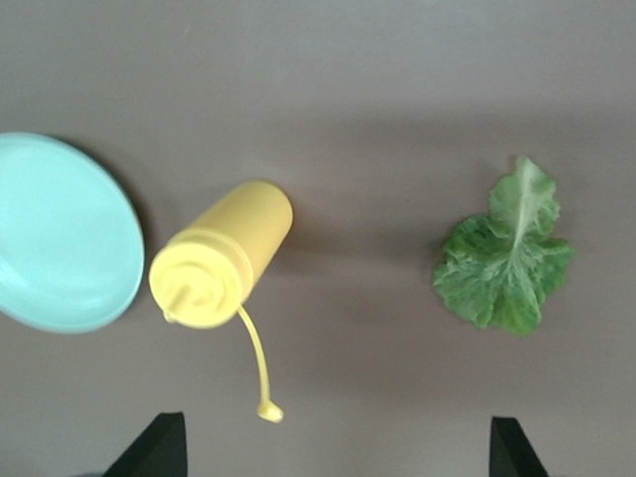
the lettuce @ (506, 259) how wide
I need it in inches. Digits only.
4.3
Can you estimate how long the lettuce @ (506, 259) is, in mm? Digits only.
156
